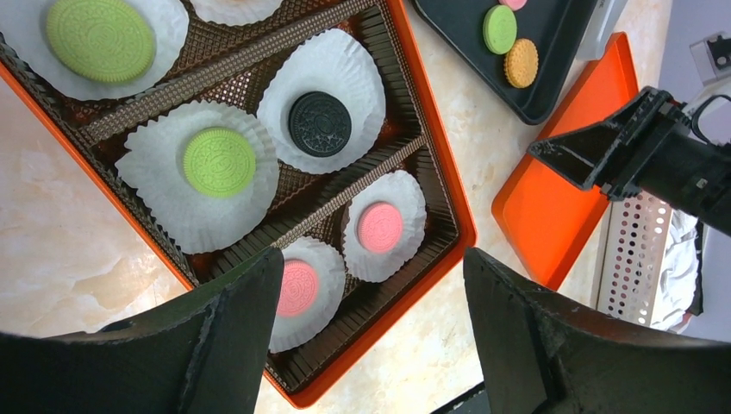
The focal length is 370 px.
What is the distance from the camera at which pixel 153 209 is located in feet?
0.699

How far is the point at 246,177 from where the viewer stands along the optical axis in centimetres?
24.7

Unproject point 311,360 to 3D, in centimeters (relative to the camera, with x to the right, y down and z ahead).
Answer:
(-4.5, 11.5, 27.9)

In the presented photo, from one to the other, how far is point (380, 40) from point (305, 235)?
15.1 cm

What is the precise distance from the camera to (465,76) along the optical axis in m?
0.359

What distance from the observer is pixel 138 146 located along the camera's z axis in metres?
0.203

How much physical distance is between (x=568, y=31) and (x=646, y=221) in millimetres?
323

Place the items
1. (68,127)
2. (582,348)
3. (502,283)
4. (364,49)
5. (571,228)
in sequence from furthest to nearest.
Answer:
1. (571,228)
2. (364,49)
3. (68,127)
4. (502,283)
5. (582,348)

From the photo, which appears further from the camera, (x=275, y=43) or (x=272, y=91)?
(x=272, y=91)

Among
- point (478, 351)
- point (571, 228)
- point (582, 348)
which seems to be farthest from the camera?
point (571, 228)

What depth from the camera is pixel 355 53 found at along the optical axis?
0.270 meters

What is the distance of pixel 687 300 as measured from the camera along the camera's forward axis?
1.985ft

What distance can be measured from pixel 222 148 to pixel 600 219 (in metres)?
0.581

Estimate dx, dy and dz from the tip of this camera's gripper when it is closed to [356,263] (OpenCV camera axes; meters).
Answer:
(-0.013, 0.028, 0.163)

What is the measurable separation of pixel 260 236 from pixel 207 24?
0.133m

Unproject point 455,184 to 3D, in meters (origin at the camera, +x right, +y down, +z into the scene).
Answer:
(0.068, -0.019, 0.303)

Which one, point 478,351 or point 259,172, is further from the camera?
point 259,172

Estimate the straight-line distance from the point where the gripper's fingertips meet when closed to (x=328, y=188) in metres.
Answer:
0.126

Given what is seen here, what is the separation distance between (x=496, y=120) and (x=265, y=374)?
0.326m

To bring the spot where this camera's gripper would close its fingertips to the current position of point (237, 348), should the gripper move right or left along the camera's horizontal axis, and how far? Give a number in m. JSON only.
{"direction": "left", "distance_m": 0.036}

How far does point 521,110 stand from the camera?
38.6 cm

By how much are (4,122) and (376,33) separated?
0.711 ft

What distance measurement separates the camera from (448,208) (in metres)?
0.321

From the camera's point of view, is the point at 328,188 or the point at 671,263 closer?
the point at 328,188

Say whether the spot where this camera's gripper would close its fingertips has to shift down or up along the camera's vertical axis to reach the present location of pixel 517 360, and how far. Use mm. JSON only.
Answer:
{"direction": "down", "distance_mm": 19}

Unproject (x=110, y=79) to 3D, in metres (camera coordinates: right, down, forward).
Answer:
(-0.137, -0.067, 0.193)

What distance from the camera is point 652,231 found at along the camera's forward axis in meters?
0.554
